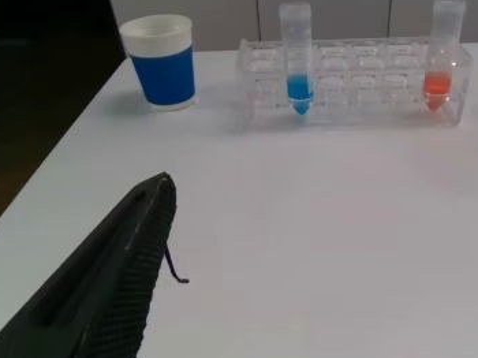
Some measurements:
What's the overall length of the blue paper cup?
A. 59 millimetres B. 109 millimetres
B.

In terms of distance to the camera, which is greater: the emptied graduated test tube at 292,10 or the blue paper cup?
A. the emptied graduated test tube B. the blue paper cup
B.

How wide should I open the fingers to get around the blue paper cup?
A. 17 millimetres B. 118 millimetres C. 33 millimetres D. 62 millimetres
D.

